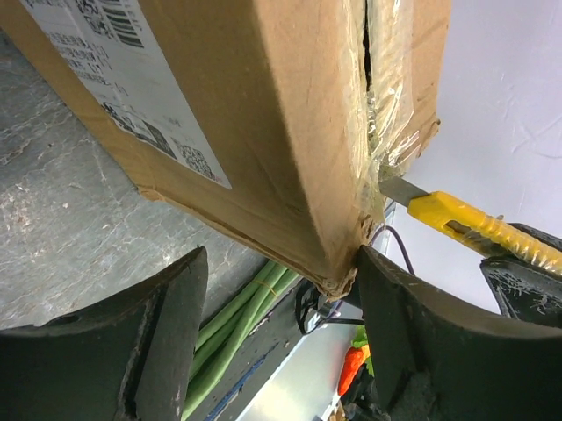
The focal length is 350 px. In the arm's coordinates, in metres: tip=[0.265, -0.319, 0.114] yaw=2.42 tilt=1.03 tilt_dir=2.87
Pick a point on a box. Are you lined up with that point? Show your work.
Box: at (229, 105)
Spot straight below the gripper: (255, 246)
Gap right in the picture ≈ -0.040 m
Gap up in the picture ≈ 0.071 m
Picture right, in the arm's axes = (cos(yaw), sin(yaw)) = (cos(2.42), sin(2.42)) = (-0.751, 0.661)
Picture up, in the arm's axes = (-sin(yaw), cos(yaw)) = (-0.661, -0.751)
Move = gap right · picture right + gap up · picture up = -0.040 · (-0.751, 0.661) + 0.071 · (-0.661, -0.751) = (-0.017, -0.080) m
New position = tip + move = (0.265, -0.319) + (-0.017, -0.080) = (0.248, -0.399) m
Distance to move = √((-0.017)² + (-0.080)²) = 0.082 m
Lined up (within 0.02 m)? 0.082 ≥ 0.02, so no
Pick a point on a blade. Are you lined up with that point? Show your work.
Blade: at (395, 188)
Spot straight below the gripper: (255, 246)
Gap right in the picture ≈ 0.046 m
Gap up in the picture ≈ 0.023 m
Picture right, in the arm's axes = (cos(yaw), sin(yaw)) = (cos(2.42), sin(2.42)) = (-0.751, 0.661)
Picture up, in the arm's axes = (-sin(yaw), cos(yaw)) = (-0.661, -0.751)
Move = gap right · picture right + gap up · picture up = 0.046 · (-0.751, 0.661) + 0.023 · (-0.661, -0.751) = (-0.050, 0.013) m
New position = tip + move = (0.265, -0.319) + (-0.050, 0.013) = (0.215, -0.306) m
Distance to move = √((-0.050)² + 0.013²) = 0.052 m
Lined up (within 0.02 m)? 0.052 ≥ 0.02, so no
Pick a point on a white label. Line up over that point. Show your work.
White label: at (104, 39)
Spot straight below the gripper: (255, 246)
Gap right in the picture ≈ -0.043 m
Gap up in the picture ≈ 0.086 m
Picture right, in the arm's axes = (cos(yaw), sin(yaw)) = (cos(2.42), sin(2.42)) = (-0.751, 0.661)
Picture up, in the arm's axes = (-sin(yaw), cos(yaw)) = (-0.661, -0.751)
Move = gap right · picture right + gap up · picture up = -0.043 · (-0.751, 0.661) + 0.086 · (-0.661, -0.751) = (-0.025, -0.093) m
New position = tip + move = (0.265, -0.319) + (-0.025, -0.093) = (0.240, -0.412) m
Distance to move = √((-0.025)² + (-0.093)²) = 0.096 m
Lined up already (within 0.02 m)? 0.096 ≥ 0.02, so no
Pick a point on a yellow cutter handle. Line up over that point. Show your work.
Yellow cutter handle: at (437, 210)
Spot straight below the gripper: (255, 246)
Gap right in the picture ≈ 0.044 m
Gap up in the picture ≈ 0.018 m
Picture right, in the arm's axes = (cos(yaw), sin(yaw)) = (cos(2.42), sin(2.42)) = (-0.751, 0.661)
Picture up, in the arm's axes = (-sin(yaw), cos(yaw)) = (-0.661, -0.751)
Move = gap right · picture right + gap up · picture up = 0.044 · (-0.751, 0.661) + 0.018 · (-0.661, -0.751) = (-0.045, 0.016) m
New position = tip + move = (0.265, -0.319) + (-0.045, 0.016) = (0.220, -0.303) m
Distance to move = √((-0.045)² + 0.016²) = 0.048 m
Lined up already (within 0.02 m)? 0.048 ≥ 0.02, so no
